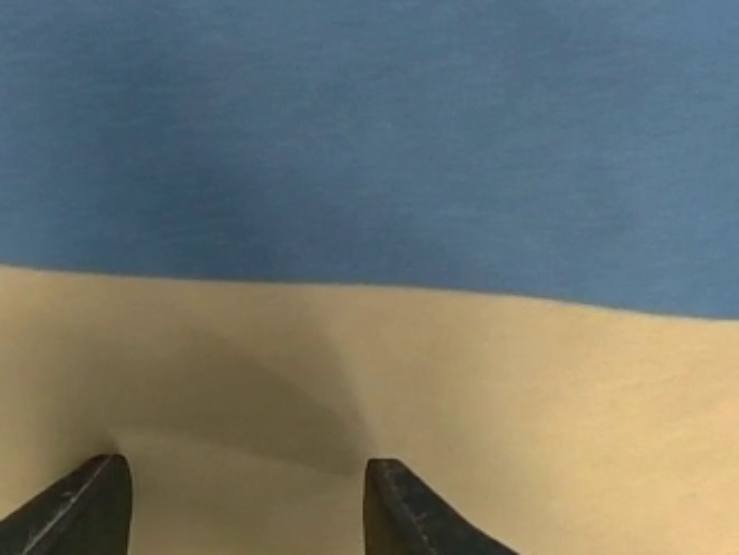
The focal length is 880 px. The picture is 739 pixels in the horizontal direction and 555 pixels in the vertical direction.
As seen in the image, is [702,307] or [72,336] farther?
[702,307]

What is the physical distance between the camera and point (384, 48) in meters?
0.127

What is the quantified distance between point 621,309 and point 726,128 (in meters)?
0.032

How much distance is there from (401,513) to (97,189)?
0.064 metres

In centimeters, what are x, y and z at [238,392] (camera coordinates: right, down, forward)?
(-2.1, 1.9, 13.9)

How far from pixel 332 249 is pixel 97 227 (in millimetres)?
36

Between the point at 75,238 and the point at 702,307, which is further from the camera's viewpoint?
the point at 702,307

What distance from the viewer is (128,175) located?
0.127 m

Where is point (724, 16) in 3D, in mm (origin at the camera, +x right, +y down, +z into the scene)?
(51, -37, 137)

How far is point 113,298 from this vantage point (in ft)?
0.433

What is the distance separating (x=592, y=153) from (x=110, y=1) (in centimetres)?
7.4

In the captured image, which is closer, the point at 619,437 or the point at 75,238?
the point at 75,238

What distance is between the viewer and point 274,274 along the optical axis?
5.38 inches

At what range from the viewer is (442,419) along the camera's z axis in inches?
5.83

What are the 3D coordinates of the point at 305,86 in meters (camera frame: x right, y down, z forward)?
(-0.009, -0.027, 0.128)

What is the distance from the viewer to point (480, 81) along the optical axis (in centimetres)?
13.1

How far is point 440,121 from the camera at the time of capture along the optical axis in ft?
0.436

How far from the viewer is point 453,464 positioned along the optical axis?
0.152 m

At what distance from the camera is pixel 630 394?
0.155m

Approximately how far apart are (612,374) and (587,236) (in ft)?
0.085

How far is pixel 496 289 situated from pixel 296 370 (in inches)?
1.36
